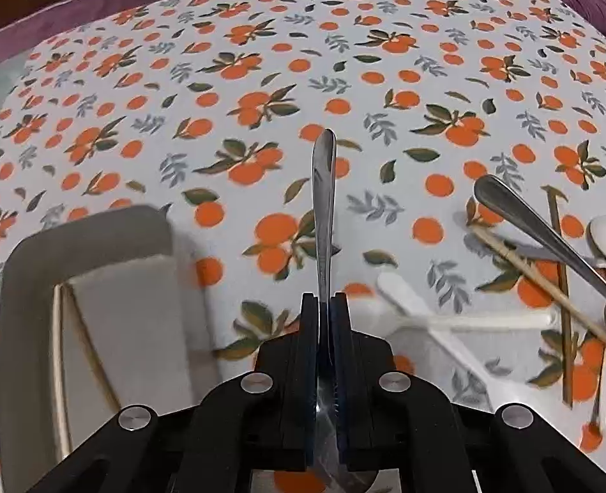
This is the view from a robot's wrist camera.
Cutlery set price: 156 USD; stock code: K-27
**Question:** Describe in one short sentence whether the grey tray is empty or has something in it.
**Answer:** The grey tray has thin wooden sticks in it.

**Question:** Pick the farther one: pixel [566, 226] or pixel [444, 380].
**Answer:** Pixel [566, 226]

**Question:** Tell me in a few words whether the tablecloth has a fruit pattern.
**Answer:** Yes, it does.

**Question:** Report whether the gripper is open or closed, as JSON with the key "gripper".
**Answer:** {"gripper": "closed"}

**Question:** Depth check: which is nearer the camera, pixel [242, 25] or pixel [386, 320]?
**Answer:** Pixel [386, 320]

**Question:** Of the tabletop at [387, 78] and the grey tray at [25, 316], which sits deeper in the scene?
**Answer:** The tabletop

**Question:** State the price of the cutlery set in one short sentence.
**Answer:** The cutlery set costs 156 USD.

